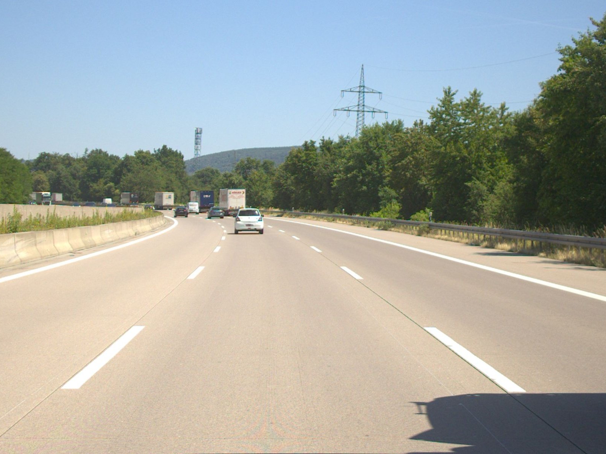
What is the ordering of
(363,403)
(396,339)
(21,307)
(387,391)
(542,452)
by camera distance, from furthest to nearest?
(21,307), (396,339), (387,391), (363,403), (542,452)

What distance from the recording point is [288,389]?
438 inches

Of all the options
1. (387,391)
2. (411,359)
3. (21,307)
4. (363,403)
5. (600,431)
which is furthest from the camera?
(21,307)

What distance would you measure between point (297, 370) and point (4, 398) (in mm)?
3108

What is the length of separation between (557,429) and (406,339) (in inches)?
250

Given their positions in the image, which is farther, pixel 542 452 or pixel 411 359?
pixel 411 359

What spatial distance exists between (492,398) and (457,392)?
475mm

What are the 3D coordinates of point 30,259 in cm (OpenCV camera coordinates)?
(-752, 90, 3568)

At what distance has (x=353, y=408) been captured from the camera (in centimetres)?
1020

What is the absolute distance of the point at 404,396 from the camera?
10.8m

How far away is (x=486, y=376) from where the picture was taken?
12209 millimetres

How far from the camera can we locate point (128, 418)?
31.3 ft

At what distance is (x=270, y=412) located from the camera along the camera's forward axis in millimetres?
9838

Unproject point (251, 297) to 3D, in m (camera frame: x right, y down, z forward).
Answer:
(-0.91, 1.23, 22.96)

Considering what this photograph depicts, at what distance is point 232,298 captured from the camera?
22.5 m

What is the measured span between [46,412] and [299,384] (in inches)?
99.0

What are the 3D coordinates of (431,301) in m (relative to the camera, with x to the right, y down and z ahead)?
(2.18, 1.26, 22.04)

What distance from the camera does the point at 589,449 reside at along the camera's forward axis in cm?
848

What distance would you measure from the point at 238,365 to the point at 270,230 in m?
61.9

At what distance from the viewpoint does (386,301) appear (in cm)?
2200

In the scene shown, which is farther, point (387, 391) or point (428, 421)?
point (387, 391)

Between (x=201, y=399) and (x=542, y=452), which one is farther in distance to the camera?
(x=201, y=399)

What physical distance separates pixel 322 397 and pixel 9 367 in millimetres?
3509
